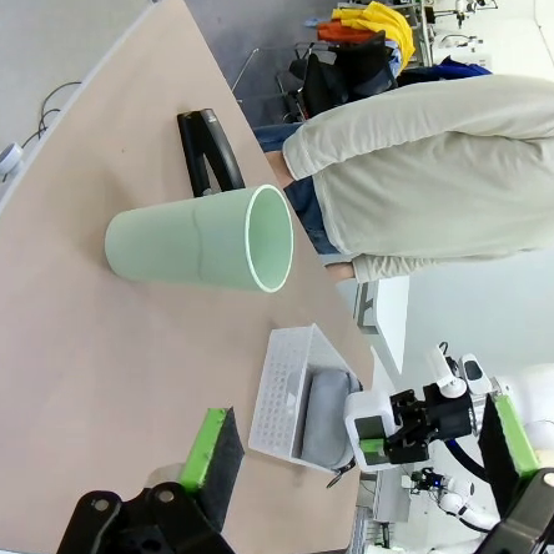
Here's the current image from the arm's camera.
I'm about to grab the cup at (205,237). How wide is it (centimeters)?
7.2
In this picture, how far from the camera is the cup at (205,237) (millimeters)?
333
